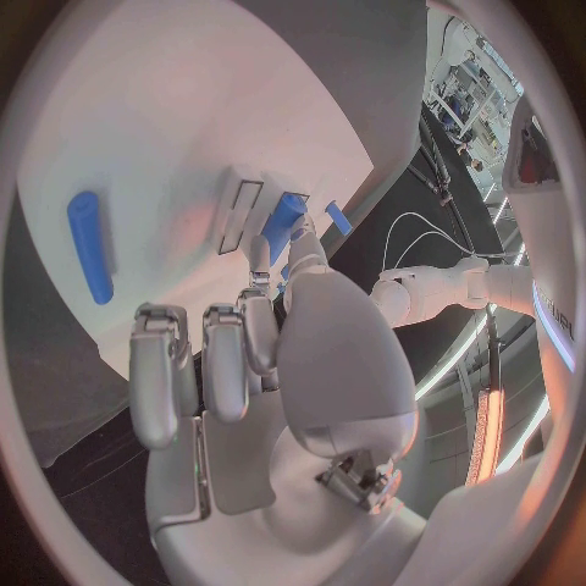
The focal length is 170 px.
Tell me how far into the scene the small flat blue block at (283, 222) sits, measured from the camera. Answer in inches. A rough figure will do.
Roughly 5 inches.
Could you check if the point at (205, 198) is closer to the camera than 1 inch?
No.
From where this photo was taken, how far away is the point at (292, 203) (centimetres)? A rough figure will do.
The depth is 11 centimetres.
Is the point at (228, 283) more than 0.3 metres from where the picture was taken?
No.
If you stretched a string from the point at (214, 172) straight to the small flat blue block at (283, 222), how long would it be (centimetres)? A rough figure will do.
It comes to 6 centimetres.
